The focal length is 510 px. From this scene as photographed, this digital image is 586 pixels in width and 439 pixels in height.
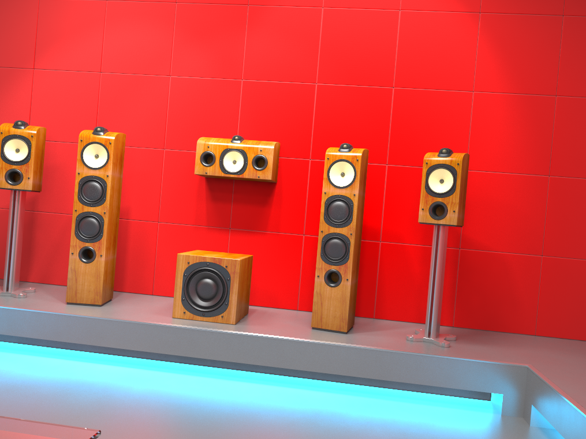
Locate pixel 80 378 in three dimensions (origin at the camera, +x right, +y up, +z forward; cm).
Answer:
(-103, -77, 248)

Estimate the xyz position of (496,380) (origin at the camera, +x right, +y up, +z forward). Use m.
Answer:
(0.98, -0.77, 2.46)

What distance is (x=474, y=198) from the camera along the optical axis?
3.24m

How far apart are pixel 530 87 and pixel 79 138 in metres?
2.75

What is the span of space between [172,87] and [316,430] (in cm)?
242

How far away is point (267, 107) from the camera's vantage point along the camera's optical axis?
3402 millimetres

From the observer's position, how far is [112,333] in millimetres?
2698

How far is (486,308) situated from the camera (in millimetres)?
3226

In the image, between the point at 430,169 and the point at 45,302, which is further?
the point at 45,302

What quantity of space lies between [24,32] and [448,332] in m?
3.51

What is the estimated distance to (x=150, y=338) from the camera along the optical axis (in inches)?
105

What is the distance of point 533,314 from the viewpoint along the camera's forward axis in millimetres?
3191

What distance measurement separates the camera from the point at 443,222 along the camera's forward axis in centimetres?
272

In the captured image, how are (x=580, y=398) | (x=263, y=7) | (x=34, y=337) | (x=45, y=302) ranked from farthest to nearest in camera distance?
(x=263, y=7)
(x=45, y=302)
(x=34, y=337)
(x=580, y=398)

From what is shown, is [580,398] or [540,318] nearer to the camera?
[580,398]

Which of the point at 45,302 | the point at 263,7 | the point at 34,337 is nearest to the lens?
the point at 34,337

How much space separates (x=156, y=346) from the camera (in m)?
2.67

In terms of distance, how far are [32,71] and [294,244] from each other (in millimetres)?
2224

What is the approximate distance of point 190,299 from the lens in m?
2.84

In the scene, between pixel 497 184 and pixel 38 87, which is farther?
pixel 38 87

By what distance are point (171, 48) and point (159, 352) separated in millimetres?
2032

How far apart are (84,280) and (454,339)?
214 centimetres

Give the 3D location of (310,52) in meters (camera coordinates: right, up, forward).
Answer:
(0.11, 1.10, 3.37)
